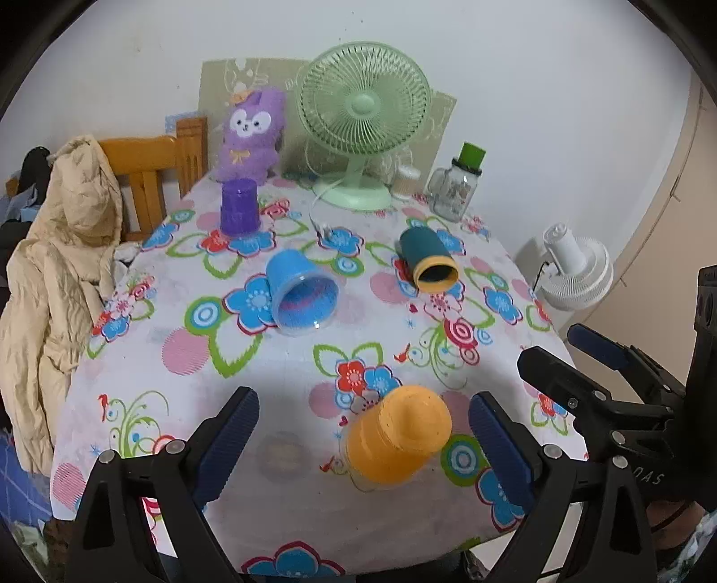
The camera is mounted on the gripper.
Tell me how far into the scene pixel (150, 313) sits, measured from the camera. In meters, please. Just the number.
0.257

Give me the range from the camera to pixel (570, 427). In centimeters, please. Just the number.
27.8

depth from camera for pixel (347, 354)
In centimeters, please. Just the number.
29.0

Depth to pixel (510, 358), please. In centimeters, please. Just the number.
34.0

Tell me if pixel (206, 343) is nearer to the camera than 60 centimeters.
yes

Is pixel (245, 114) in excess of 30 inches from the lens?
no

